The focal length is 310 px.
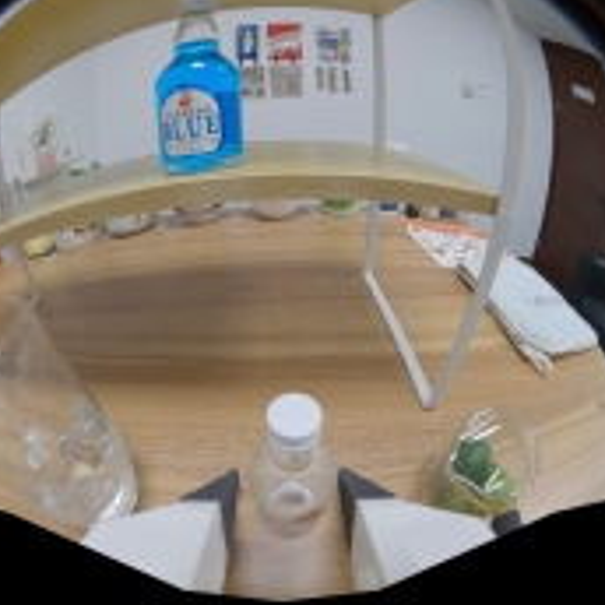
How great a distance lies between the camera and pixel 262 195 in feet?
0.38

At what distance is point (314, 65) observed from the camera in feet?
4.67

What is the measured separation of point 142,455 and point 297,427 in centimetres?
14.6

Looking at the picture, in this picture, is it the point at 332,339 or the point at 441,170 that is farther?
the point at 332,339

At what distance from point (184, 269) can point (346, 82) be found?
1.77 meters

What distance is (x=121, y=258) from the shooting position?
422 millimetres

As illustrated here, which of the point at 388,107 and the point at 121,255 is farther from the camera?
the point at 388,107

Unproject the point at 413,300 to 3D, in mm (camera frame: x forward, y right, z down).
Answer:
(331, 125, -3)

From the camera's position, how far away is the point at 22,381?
0.07 m

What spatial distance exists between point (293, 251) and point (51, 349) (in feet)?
1.19

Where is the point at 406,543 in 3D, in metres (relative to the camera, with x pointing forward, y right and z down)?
(0.059, 0.029, 0.063)

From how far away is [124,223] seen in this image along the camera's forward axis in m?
0.48

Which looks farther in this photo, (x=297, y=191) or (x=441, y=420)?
(x=441, y=420)

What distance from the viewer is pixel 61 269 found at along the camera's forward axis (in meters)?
0.41

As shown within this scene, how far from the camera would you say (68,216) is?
0.10 metres

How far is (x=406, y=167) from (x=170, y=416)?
22.3cm

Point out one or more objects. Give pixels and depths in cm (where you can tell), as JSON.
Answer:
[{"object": "pale shelf", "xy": [328, 177], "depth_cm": 11.2}, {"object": "blue bottle", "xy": [198, 100], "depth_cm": 10.0}, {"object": "table", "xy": [240, 325], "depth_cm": 28.8}, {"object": "small white-capped bottle", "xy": [293, 459], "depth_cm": 9.4}, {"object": "clear pitcher", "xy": [36, 423]}]

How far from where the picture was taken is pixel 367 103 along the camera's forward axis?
1588 millimetres
